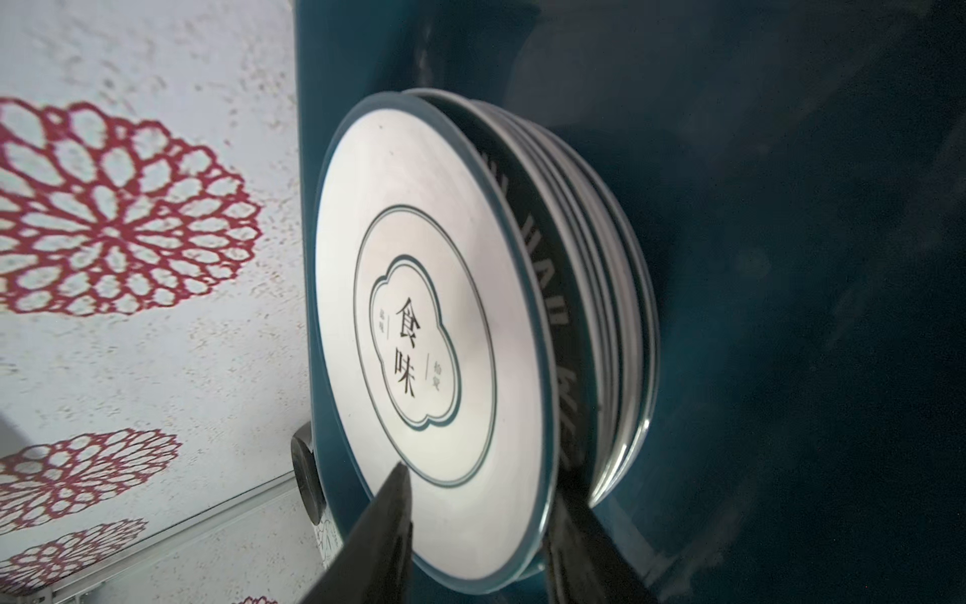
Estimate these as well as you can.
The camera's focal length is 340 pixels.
- What's the left-right, up-down, front-back correction to get the jaws on the top plate at x=434, y=332? Round it.
- Approximately 1 cm to the left, 2 cm up and 4 cm forward.
